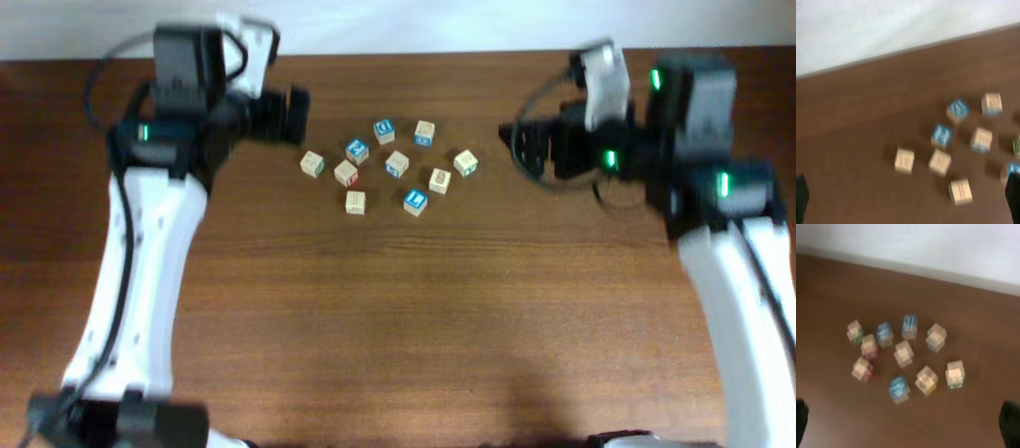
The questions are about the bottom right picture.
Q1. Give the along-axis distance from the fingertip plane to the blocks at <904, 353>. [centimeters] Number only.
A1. 31.9

